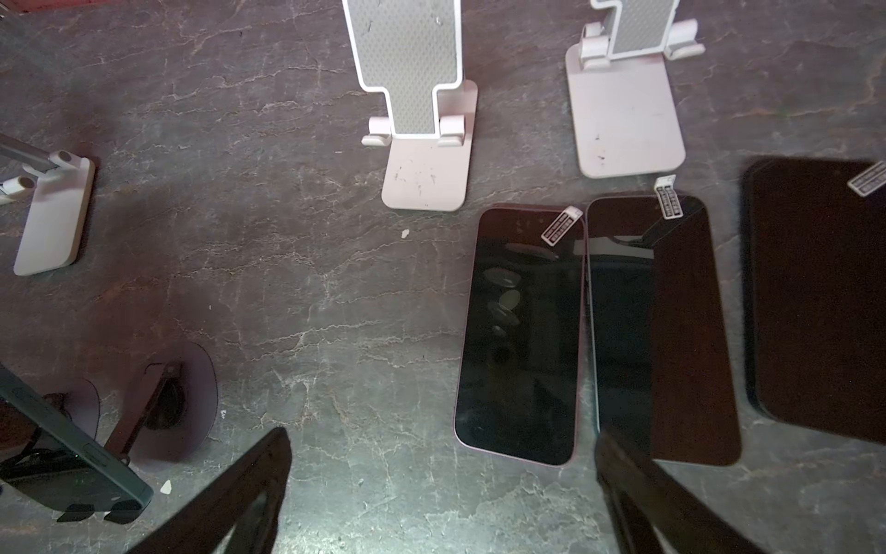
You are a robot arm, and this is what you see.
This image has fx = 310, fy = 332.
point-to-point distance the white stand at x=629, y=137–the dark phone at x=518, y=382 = 0.18 metres
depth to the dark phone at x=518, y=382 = 0.19 metres
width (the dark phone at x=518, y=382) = 0.07 metres
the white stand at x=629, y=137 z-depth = 0.22 metres
